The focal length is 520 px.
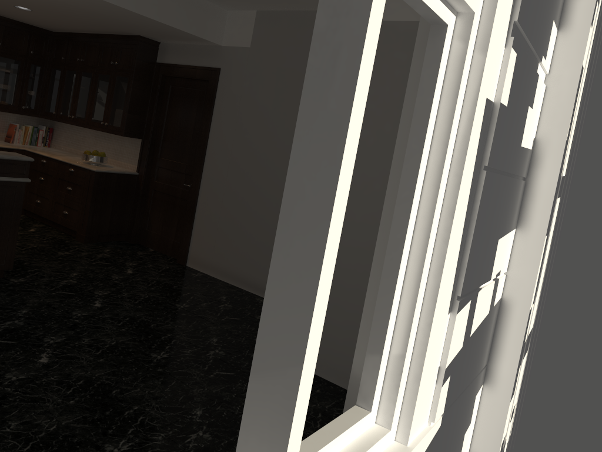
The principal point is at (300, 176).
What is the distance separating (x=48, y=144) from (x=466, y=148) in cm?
743

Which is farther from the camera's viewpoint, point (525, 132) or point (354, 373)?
point (525, 132)

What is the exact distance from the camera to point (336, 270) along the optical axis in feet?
12.3

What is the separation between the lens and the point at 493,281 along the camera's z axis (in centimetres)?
264

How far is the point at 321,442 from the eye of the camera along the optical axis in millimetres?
1632

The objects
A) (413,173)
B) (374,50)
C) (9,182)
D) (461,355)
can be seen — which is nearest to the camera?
(374,50)

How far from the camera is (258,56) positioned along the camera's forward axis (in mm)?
5648

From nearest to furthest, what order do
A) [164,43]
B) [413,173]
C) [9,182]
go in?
[413,173] < [9,182] < [164,43]

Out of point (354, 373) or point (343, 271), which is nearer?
point (354, 373)

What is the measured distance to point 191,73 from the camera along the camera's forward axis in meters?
6.22

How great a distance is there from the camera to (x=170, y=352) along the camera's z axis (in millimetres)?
3720

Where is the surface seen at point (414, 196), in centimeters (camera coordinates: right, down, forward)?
(40, 7, 184)

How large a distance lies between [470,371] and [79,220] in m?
5.19

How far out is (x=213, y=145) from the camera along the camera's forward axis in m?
5.97

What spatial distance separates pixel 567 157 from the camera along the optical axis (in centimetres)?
303

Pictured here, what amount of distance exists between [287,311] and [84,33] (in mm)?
6789

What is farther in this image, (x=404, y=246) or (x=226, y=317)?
(x=226, y=317)

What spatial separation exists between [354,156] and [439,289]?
2.83 feet

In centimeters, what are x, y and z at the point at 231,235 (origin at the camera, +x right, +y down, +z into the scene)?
(-76, 65, 572)

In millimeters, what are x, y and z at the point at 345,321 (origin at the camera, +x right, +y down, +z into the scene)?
(319, 1022, 3684)

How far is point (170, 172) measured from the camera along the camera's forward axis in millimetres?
6488

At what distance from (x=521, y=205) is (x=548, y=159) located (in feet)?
0.95

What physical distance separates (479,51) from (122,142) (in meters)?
5.87
